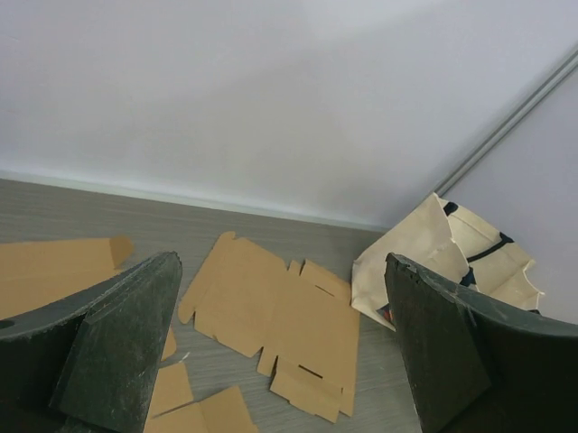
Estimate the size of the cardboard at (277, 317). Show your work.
True span: about 34.6 cm
Edges: (200, 269), (356, 366)
Apparent span = sqrt((356 - 200)^2 + (366 - 269)^2) = 184 px
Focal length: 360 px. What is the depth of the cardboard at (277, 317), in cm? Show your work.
Distance from the camera = focal length * true span / apparent span = 360 * 34.6 / 184 = 67.7 cm
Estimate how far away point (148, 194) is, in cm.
71.9
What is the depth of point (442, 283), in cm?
10.7
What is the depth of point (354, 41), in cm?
61.9
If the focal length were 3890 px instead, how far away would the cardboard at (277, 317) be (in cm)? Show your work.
Distance from the camera = focal length * true span / apparent span = 3890 * 34.6 / 184 = 731.5 cm
